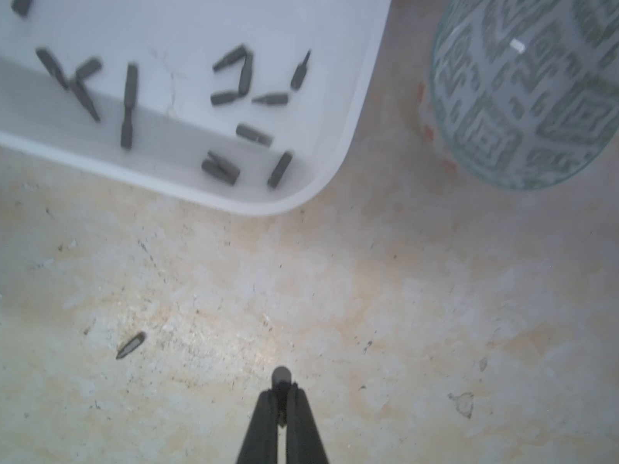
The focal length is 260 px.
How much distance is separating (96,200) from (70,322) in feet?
0.288

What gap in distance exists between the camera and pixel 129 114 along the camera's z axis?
0.548ft

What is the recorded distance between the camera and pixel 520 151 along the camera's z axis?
196 mm

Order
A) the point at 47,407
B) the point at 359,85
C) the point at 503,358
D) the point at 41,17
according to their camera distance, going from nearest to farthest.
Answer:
the point at 359,85
the point at 41,17
the point at 47,407
the point at 503,358

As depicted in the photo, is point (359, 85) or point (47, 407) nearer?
point (359, 85)

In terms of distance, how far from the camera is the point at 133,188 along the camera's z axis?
0.174 meters

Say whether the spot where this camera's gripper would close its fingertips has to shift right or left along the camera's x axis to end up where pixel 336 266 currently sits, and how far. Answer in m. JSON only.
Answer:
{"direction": "right", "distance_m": 0.024}

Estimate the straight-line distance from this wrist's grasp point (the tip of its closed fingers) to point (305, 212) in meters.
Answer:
0.124

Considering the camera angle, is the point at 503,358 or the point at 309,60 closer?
the point at 309,60

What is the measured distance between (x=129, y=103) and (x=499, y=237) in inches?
11.45

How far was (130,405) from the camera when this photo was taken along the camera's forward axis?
0.185 metres

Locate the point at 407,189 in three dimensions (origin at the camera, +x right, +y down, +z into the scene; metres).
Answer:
(0.073, -0.029, 0.208)

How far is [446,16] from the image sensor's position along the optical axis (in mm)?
147

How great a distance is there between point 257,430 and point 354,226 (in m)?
0.153

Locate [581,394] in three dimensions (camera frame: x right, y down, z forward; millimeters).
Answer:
(239, 135, 253)

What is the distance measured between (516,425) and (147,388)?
0.317 metres

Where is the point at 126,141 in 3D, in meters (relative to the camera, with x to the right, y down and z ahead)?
(-0.125, -0.057, 0.167)

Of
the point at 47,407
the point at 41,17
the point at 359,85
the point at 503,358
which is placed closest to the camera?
the point at 359,85

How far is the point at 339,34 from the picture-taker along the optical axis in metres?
0.188

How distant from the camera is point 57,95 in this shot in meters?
0.159

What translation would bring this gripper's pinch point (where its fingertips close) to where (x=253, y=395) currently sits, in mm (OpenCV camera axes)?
(-40, 68, 109)

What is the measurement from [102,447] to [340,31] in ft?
1.125

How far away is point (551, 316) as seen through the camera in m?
0.240

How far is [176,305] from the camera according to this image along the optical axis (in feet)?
0.607

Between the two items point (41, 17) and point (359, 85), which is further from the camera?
point (41, 17)

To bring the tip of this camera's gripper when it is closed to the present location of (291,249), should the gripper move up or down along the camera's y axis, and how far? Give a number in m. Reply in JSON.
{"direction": "up", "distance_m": 0.042}
